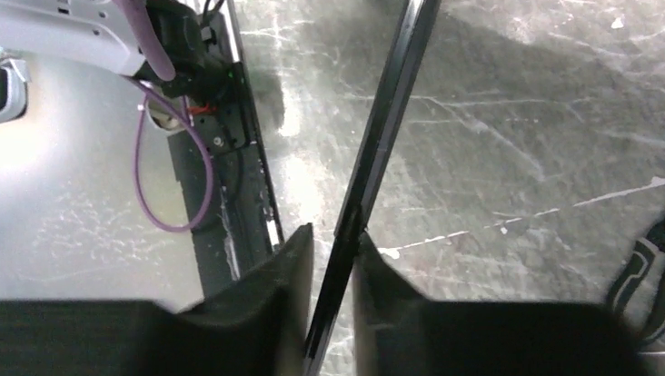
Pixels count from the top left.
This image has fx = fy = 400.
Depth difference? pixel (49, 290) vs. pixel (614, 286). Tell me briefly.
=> Around 7.5 in deeper.
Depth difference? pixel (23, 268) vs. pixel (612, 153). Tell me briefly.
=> Around 7.6 in deeper.
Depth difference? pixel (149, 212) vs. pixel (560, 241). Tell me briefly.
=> Around 5.1 in deeper.
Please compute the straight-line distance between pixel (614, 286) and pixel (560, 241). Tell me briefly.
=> 2.7 in or so.
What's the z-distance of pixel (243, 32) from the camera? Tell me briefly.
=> About 21.3 in from the camera.
